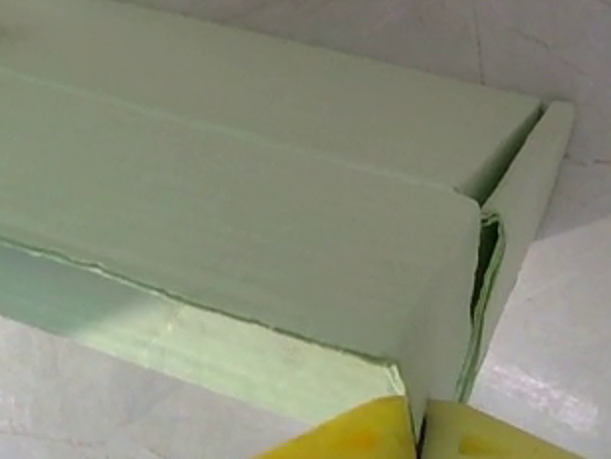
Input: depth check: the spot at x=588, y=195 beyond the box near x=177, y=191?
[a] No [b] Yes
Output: [b] Yes
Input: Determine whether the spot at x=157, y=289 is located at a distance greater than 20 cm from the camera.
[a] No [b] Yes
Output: [a] No
